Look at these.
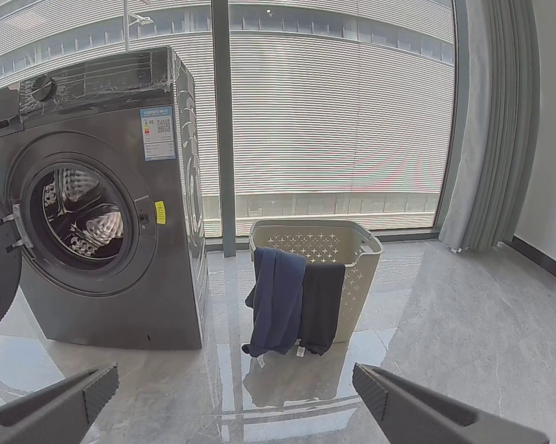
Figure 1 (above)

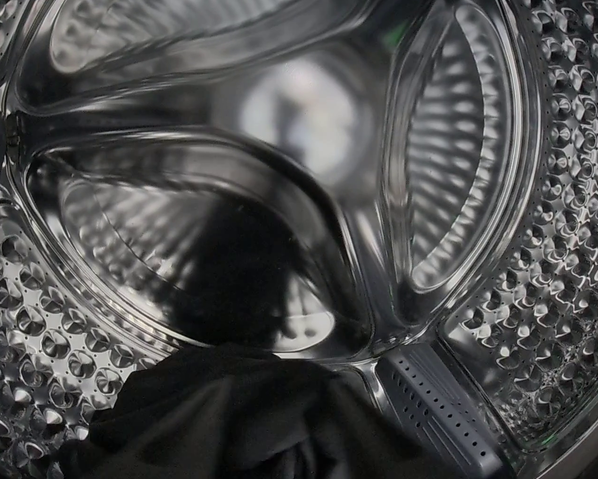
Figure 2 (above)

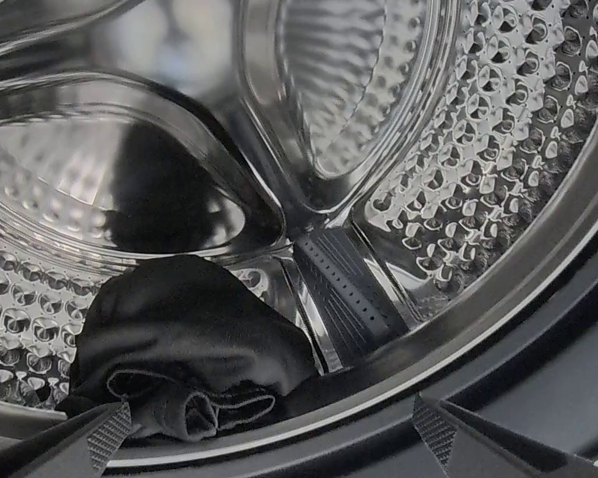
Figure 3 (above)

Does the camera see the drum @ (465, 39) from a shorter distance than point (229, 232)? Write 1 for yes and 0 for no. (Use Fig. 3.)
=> 1
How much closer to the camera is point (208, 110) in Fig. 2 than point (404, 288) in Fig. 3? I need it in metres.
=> 0.14 m
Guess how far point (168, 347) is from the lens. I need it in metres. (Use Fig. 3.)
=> approximately 0.15 m
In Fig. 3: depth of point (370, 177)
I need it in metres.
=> approximately 0.35 m
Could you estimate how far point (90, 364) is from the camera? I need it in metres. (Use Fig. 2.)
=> approximately 0.15 m
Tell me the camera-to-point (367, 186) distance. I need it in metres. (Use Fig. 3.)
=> approximately 0.36 m
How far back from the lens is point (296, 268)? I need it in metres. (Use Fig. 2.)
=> approximately 0.21 m
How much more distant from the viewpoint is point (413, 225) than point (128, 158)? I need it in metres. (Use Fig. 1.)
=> approximately 1.27 m
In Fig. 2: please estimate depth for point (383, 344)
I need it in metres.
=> approximately 0.26 m
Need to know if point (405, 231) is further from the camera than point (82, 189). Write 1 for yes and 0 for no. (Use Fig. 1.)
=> 1
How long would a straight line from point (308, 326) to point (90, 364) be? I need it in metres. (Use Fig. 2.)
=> approximately 0.21 m
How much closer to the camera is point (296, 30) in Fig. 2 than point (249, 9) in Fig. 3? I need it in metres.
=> 0.05 m
